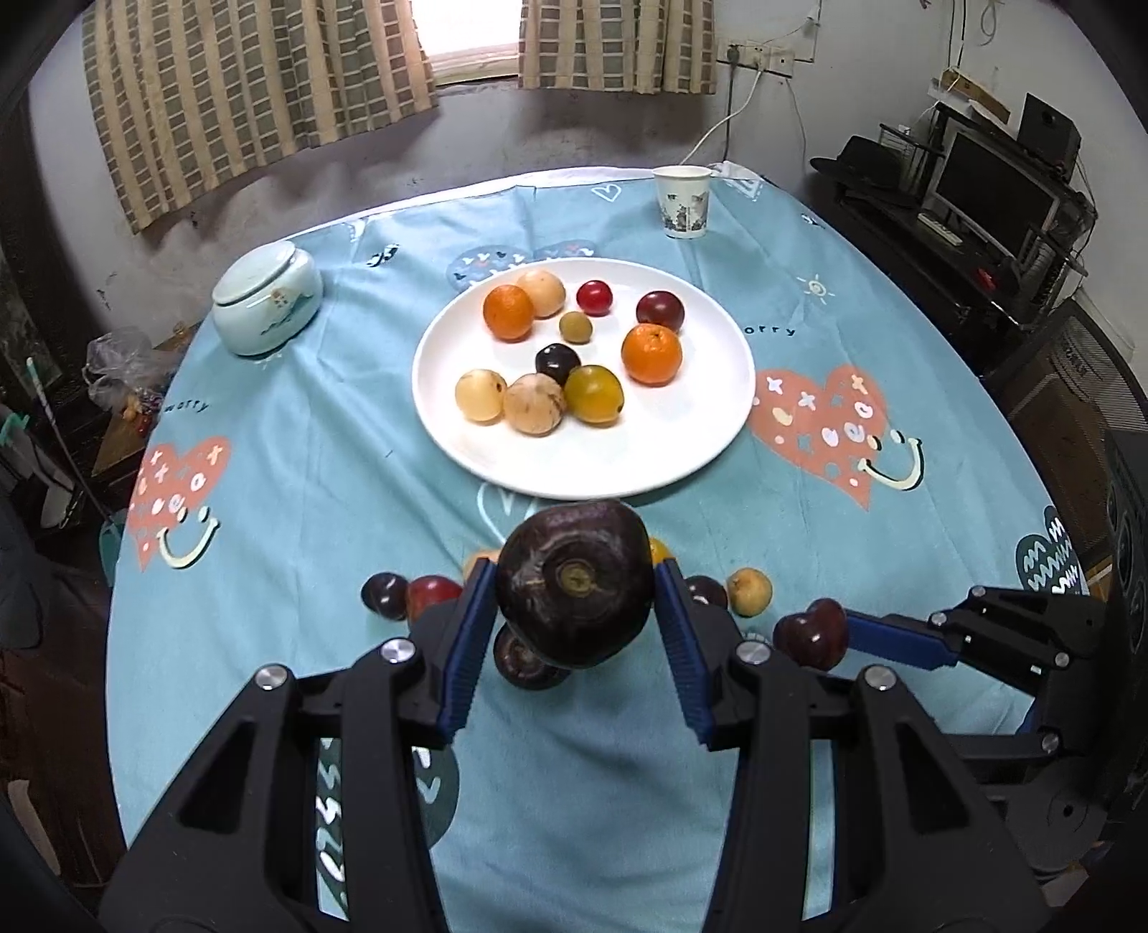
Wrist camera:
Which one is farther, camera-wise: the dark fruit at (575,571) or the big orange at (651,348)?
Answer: the big orange
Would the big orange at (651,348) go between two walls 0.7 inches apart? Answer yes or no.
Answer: no
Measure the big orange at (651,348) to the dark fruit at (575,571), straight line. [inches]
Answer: 8.9 inches
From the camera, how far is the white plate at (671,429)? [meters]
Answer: 0.303 meters
